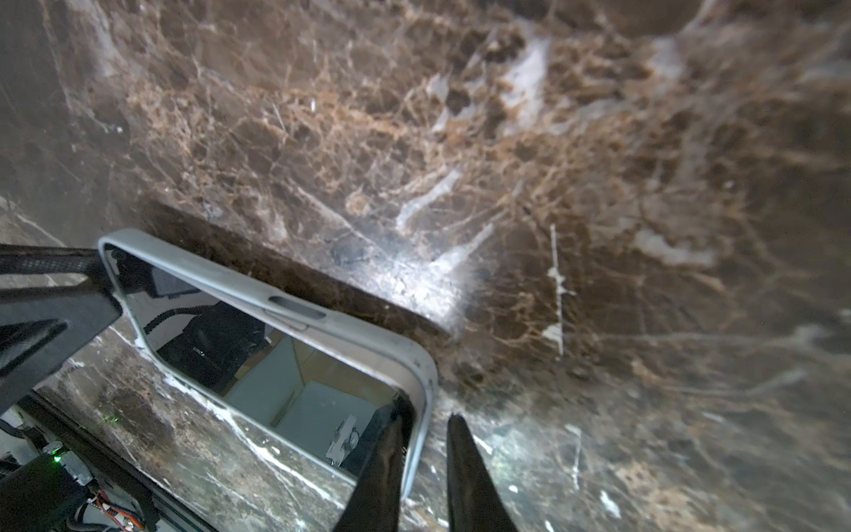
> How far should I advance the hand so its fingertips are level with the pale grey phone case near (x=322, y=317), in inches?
0.8 inches from the fingertips.
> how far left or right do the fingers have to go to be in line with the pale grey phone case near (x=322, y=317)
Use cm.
It comes to 3.3 centimeters to the left.
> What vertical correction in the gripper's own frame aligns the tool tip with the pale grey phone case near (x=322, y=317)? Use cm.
You'd move 2.8 centimeters up.
